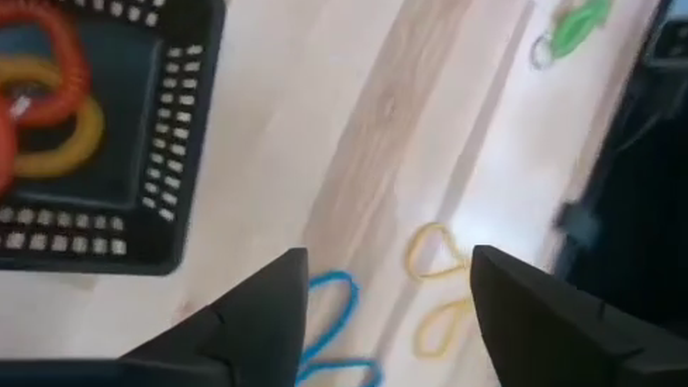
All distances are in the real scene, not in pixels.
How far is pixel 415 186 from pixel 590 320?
0.237 meters

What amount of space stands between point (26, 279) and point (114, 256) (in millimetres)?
64

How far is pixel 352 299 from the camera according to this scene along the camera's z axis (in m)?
0.294

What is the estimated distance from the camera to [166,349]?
60mm

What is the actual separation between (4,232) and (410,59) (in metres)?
0.225

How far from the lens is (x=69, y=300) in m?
0.217

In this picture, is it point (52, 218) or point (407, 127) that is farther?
point (407, 127)

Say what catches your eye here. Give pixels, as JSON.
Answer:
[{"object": "yellow band", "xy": [427, 276]}, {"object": "blue band", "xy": [329, 338]}]

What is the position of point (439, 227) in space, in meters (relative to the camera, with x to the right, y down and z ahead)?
(0.068, 0.024, 0.320)

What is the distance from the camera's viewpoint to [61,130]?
0.646 feet

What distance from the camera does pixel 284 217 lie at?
0.861 feet

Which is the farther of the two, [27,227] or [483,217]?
[483,217]

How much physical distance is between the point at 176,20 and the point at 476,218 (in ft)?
0.790

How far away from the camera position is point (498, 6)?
1.016 ft

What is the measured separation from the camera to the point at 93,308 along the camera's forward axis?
0.223 meters

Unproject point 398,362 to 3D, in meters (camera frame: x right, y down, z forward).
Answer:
(0.039, 0.120, 0.325)

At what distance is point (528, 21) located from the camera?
1.067 feet

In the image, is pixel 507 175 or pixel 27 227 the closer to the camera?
pixel 27 227
